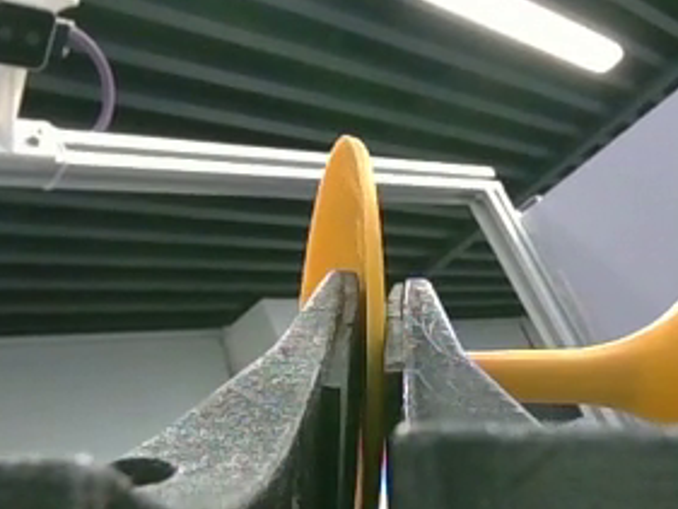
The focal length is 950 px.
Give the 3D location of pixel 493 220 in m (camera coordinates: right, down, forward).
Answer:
(0.158, -0.035, 0.957)

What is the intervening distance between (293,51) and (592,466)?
3.165m

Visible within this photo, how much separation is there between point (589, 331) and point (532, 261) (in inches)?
3.57

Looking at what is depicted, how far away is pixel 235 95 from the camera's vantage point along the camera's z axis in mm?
3320

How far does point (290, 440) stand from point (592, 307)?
898mm

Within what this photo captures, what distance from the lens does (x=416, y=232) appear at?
385.0 cm

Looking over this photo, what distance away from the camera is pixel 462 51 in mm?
3465

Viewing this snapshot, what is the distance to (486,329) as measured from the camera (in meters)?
4.352

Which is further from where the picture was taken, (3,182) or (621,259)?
(621,259)

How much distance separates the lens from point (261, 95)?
3.387 metres

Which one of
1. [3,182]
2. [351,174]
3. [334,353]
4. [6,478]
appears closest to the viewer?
[6,478]

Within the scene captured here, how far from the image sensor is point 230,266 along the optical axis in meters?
3.992

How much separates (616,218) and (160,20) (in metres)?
2.182

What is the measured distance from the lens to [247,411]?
92 mm

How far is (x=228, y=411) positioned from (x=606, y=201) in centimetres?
88.5

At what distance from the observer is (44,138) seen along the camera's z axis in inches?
24.16

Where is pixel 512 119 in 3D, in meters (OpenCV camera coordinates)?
(0.740, -0.575, 3.961)

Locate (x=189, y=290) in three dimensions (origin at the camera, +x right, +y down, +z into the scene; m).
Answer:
(-0.613, 0.143, 4.038)

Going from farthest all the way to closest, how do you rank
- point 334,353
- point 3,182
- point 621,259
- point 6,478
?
point 621,259, point 3,182, point 334,353, point 6,478

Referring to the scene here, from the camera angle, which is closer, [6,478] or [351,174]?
[6,478]

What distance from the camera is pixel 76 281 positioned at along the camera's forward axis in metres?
3.773

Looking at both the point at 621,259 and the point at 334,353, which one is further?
the point at 621,259
